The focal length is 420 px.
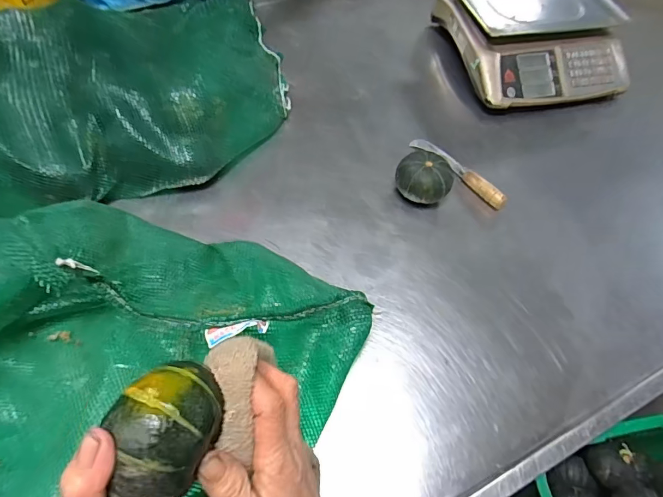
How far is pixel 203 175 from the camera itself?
0.69m

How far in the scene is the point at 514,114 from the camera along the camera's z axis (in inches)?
33.75

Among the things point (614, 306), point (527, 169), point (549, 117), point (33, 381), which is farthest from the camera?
point (549, 117)

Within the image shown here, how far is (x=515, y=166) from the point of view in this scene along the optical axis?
768mm

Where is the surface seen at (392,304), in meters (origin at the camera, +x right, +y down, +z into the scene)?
(0.090, 0.083, 0.620)

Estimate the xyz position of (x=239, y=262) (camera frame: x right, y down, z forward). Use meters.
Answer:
(-0.124, 0.019, 0.574)

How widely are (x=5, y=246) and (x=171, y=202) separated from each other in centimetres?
25.9

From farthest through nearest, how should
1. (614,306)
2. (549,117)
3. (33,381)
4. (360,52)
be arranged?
1. (360,52)
2. (549,117)
3. (614,306)
4. (33,381)

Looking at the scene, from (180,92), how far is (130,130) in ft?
0.31

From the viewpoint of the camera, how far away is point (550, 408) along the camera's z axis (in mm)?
555

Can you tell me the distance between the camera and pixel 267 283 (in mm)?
554

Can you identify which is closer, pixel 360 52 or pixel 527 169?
pixel 527 169

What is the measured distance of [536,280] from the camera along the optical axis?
65.7 cm

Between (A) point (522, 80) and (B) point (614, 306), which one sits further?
(A) point (522, 80)

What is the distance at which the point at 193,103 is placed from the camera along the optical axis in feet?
2.16

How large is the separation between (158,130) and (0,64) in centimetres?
28.6

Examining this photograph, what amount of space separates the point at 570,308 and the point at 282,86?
61.6 cm

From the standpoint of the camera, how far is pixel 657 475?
0.75m

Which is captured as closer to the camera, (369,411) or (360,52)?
(369,411)

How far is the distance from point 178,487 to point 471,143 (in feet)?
2.48

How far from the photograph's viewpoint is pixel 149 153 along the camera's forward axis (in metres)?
0.65

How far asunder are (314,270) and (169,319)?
222 mm

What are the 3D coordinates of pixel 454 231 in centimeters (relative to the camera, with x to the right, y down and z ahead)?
(20.4, -2.8, 69.6)
